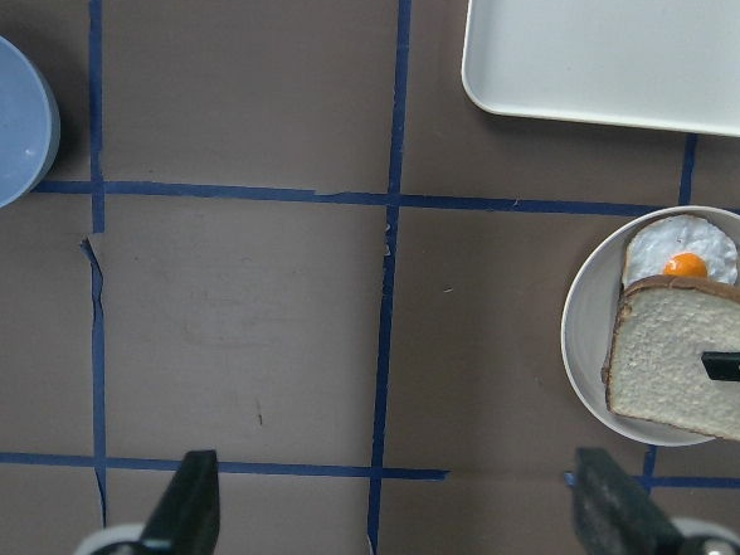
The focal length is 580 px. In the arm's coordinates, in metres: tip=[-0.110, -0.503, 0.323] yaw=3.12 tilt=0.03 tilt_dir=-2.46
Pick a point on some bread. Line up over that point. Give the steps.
Bread: pixel (673, 319)
Spot straight below the gripper: (355, 286)
Error right in the image ~ 0.240 m
Error up in the image ~ -0.021 m
Image right, in the arm's axes = (cos(yaw), sin(yaw)) = (cos(3.12), sin(3.12)) = (-1.000, 0.022)
Image up, in the arm's axes = (-sin(yaw), cos(yaw)) = (-0.022, -1.000)
Move = error right * image right + error up * image up = 0.240 * (-1.000, 0.022) + (-0.021) * (-0.022, -1.000) = (-0.240, 0.026) m
New position = tip + move = (-0.110, -0.503) + (-0.240, 0.026) = (-0.350, -0.477) m
Length of the move = sqrt((-0.240)**2 + 0.026**2) = 0.241 m
Lined up to begin with (within 0.02 m)? 0.241 >= 0.02, so no
